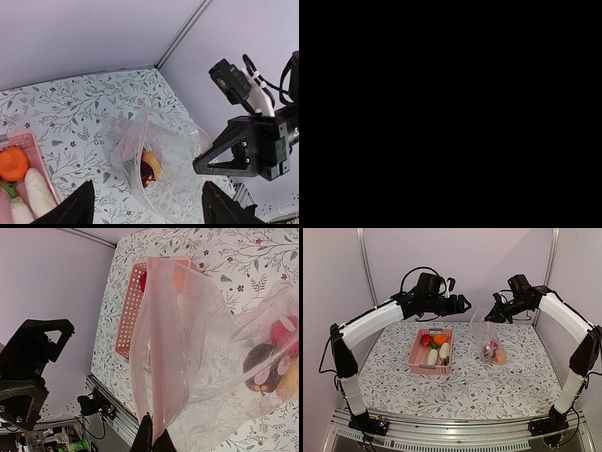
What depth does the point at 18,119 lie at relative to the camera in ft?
1.115

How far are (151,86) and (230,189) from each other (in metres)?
0.565

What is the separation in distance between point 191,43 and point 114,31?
35.8 cm

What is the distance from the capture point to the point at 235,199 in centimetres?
54.6

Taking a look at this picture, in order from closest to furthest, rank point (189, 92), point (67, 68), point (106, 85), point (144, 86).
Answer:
point (67, 68)
point (106, 85)
point (144, 86)
point (189, 92)

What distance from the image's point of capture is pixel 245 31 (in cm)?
47.0

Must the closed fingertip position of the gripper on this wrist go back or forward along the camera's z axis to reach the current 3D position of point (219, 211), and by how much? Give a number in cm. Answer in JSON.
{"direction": "back", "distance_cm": 2.8}

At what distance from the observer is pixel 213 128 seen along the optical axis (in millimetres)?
677

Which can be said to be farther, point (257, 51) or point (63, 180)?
point (257, 51)

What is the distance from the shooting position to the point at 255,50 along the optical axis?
46.4 centimetres

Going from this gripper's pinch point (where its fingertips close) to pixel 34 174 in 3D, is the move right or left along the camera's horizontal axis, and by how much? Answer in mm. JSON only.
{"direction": "left", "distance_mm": 245}

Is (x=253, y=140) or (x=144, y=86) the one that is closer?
(x=253, y=140)

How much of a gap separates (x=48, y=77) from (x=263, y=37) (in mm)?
764

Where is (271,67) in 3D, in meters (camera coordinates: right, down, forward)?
(0.440, -0.150, 0.435)

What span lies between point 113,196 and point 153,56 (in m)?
0.621

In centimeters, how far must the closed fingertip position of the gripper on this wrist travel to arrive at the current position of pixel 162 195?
39.4

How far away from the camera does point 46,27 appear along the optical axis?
1.016ft

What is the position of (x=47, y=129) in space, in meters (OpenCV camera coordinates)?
(-0.276, 0.053, 0.373)

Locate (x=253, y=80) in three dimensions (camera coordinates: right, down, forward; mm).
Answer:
(118, -33, 150)

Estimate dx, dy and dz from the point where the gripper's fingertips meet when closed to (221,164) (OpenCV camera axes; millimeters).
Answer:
(89, 15, 79)

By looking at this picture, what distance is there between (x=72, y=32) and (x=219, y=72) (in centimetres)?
40.6

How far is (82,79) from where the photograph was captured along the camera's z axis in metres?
0.522

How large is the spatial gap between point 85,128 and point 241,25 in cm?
65.1

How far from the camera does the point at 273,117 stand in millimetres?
139

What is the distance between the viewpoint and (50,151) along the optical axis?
349 millimetres

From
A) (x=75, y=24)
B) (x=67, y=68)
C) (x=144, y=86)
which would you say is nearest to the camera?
(x=75, y=24)

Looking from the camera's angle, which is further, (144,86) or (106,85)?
(144,86)
